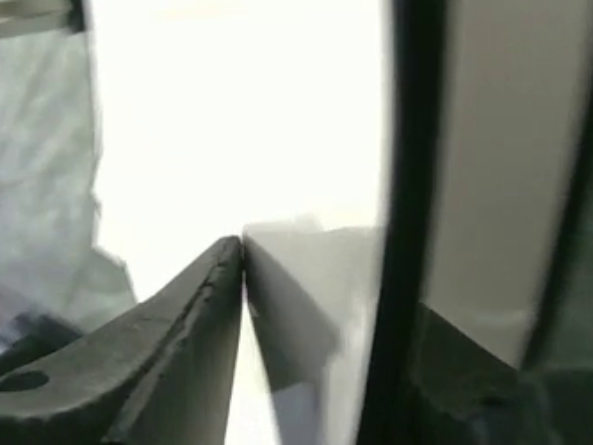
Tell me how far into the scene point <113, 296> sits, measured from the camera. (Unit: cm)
Point <113, 296> sits about 43.8 cm away.
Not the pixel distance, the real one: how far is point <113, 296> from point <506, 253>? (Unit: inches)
It's about 12.7 in.
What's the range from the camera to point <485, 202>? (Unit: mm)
It's about 161 mm away.
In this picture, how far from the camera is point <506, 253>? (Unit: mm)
That's 161 mm.
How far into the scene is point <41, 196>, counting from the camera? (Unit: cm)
Looks like 49.7 cm.
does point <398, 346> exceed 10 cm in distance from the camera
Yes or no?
no
